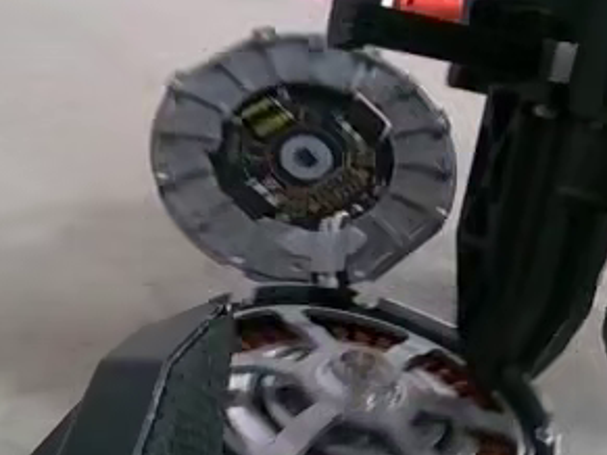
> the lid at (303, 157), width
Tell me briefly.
The lid at (303, 157) has a width of 78 mm.
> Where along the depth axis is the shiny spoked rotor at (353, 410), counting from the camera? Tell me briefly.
In this image, the depth of the shiny spoked rotor at (353, 410) is roughly 177 mm.
